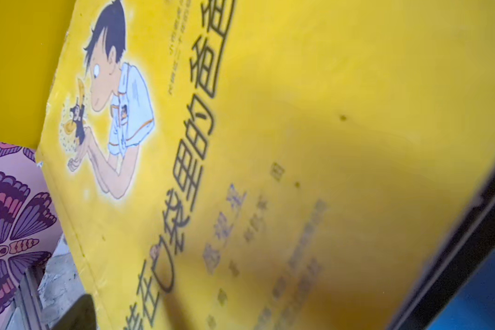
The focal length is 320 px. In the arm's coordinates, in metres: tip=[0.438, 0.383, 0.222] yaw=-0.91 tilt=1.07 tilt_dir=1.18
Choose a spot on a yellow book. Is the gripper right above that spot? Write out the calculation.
Yellow book: pixel (297, 90)
Where the gripper would land: (200, 313)
Offset right in the image ≈ 0.048 m
Offset up in the image ≈ 0.042 m
Image right, in the arm's axes = (cos(yaw), sin(yaw)) = (cos(-0.91), sin(-0.91)) = (0.614, -0.790)
Image up, in the arm's axes = (-sin(yaw), cos(yaw)) = (0.790, 0.614)
Move = offset right · image right + offset up · image up = 0.048 · (0.614, -0.790) + 0.042 · (0.790, 0.614) = (0.063, -0.012) m
New position = tip + move = (0.438, 0.383) + (0.063, -0.012) = (0.501, 0.371) m
Length of the move = √(0.063² + (-0.012)²) = 0.064 m
Lined up (within 0.02 m)? 0.064 ≥ 0.02, so no
